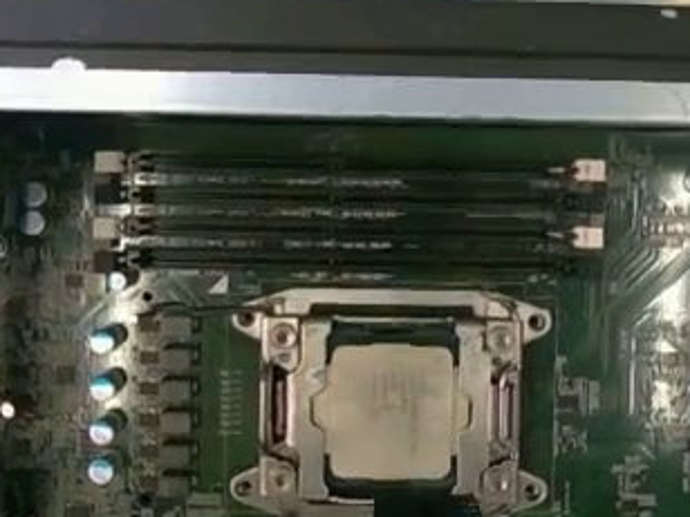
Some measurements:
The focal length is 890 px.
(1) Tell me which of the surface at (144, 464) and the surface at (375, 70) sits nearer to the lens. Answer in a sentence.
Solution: The surface at (375, 70) is closer to the camera.
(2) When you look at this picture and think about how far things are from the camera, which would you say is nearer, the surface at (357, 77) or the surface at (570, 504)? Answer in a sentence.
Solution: That's the surface at (357, 77).
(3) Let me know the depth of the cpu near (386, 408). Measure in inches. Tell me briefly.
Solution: About 11.3 inches from the camera.
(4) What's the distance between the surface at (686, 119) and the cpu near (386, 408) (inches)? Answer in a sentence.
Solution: I'd say 6.7 inches.
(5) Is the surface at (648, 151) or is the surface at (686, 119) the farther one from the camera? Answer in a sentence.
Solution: The surface at (648, 151) is the farther one.
